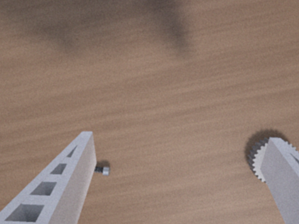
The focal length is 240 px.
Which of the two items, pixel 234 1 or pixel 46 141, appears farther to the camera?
pixel 46 141

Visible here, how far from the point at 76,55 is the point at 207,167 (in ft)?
0.435

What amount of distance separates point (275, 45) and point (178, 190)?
0.132 metres

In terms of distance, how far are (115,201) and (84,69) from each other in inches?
4.29

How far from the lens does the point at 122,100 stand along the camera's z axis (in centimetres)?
18.6

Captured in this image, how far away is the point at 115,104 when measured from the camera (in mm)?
187

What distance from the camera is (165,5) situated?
0.174 meters

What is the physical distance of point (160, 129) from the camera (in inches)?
7.43

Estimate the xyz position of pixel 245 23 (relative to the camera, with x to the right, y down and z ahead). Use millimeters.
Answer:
(69, -64, 174)

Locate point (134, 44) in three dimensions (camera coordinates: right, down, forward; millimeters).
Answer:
(-11, -50, 179)

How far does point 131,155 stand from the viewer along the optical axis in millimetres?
193

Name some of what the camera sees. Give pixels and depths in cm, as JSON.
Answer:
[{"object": "bolt", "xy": [103, 170], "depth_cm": 18.8}]

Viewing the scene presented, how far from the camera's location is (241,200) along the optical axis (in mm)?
196

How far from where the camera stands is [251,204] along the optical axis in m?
0.196

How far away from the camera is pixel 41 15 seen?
178 millimetres

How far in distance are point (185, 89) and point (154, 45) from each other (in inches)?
1.58
